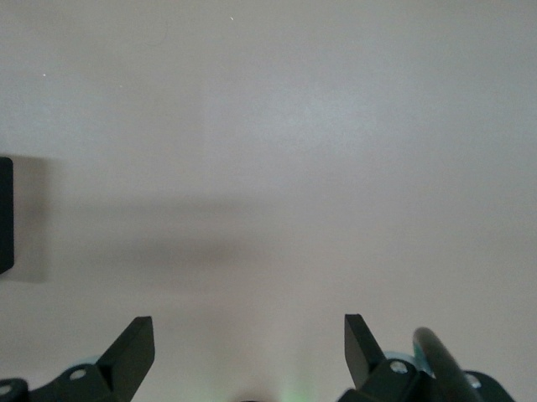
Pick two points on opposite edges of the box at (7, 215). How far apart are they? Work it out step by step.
Real size ≈ 21.6 cm
Opposite edges: (7, 157), (7, 270)
Size in the image = 270 - 157 = 113 px
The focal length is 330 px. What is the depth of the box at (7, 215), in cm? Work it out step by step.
Depth = focal length × real size / size in the image = 330 × 21.6 / 113 = 63.1 cm
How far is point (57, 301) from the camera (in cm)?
65.3
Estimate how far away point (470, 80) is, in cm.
60.8
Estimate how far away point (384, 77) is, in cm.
60.5
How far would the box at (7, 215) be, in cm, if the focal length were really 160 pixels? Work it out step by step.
Depth = focal length × real size / size in the image = 160 × 21.6 / 113 = 30.6 cm
